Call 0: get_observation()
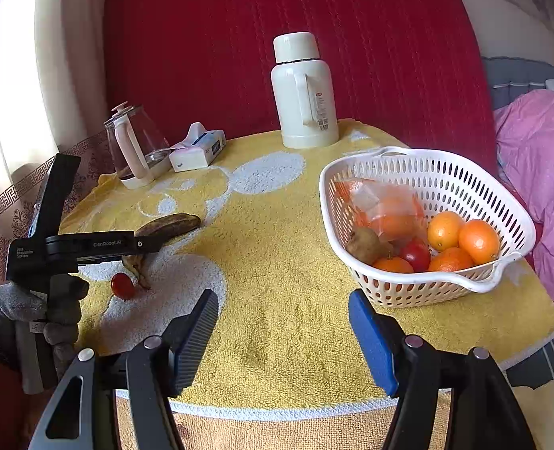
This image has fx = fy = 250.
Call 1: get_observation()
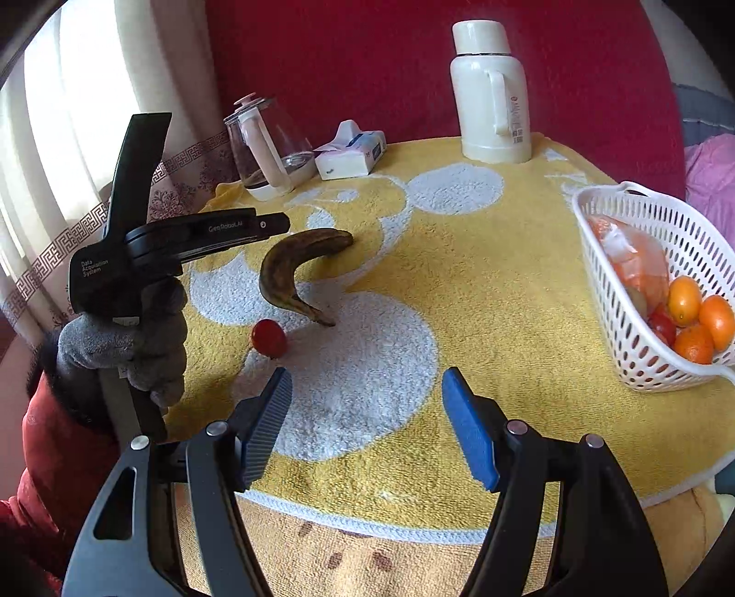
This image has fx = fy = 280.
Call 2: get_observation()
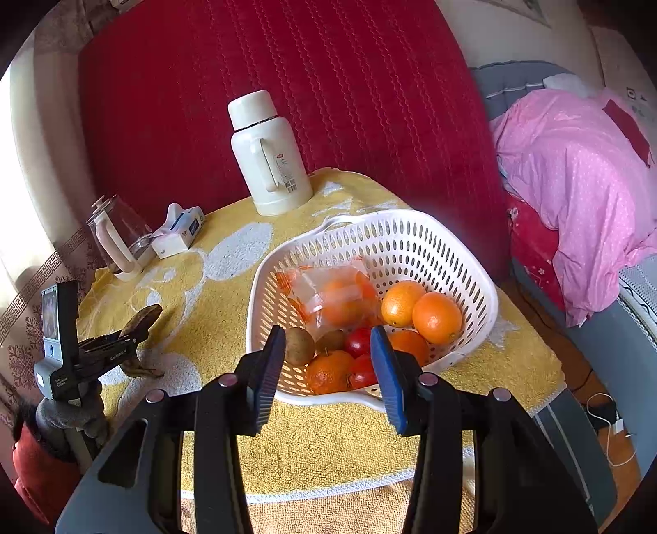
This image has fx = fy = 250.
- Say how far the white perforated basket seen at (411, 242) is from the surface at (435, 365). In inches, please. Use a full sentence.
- The white perforated basket seen at (411, 242) and the surface at (435, 365) are 5.7 in apart.
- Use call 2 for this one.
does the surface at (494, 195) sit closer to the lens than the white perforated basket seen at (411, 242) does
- no
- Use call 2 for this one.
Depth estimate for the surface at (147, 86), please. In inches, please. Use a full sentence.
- The surface at (147, 86) has a depth from the camera of 24.7 in.
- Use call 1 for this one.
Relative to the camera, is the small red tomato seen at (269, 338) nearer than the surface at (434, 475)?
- no
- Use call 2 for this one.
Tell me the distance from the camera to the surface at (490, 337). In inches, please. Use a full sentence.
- The camera is separated from the surface at (490, 337) by 7.1 in.
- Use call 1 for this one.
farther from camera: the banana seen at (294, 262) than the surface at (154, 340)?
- yes
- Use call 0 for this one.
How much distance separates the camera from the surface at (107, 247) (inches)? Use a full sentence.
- The estimated depth of the surface at (107, 247) from the camera is 6.8 in.
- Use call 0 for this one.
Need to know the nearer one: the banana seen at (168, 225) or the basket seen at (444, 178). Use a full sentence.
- The nearer to the camera, of the banana seen at (168, 225) and the basket seen at (444, 178), is the basket.
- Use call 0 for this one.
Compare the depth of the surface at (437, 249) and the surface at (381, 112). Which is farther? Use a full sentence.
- In terms of distance to the camera, between the surface at (437, 249) and the surface at (381, 112) the larger belongs to the surface at (381, 112).
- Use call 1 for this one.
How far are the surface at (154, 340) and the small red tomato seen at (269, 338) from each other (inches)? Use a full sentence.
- In the real scene, the surface at (154, 340) and the small red tomato seen at (269, 338) are separated by 3.4 in, point to point.
